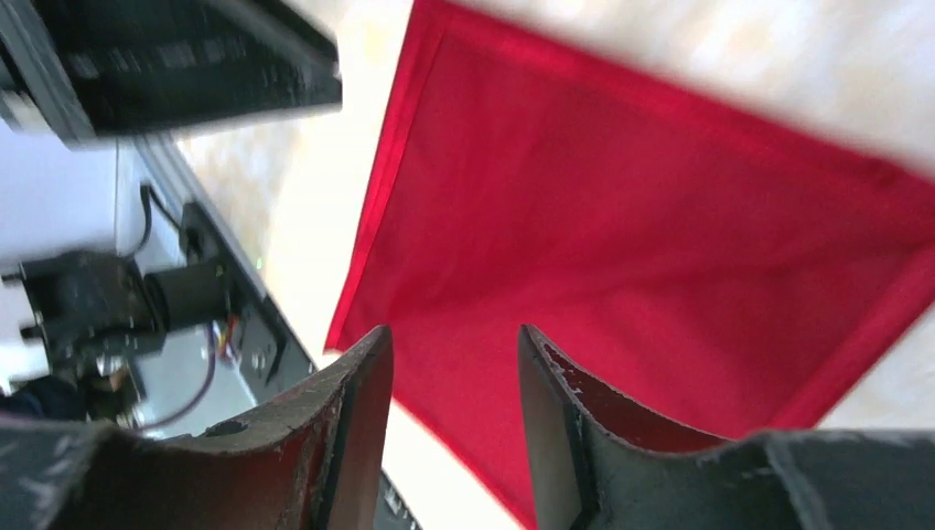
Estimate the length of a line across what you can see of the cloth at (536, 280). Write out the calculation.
Real size ≈ 24.4 cm
Opposite edges: (360, 217), (843, 392)
Size in the image = sqrt((843 - 360)^2 + (392 - 217)^2) = 514 px
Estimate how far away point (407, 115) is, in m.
0.260
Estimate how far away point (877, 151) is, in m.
0.142
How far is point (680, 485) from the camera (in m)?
0.046
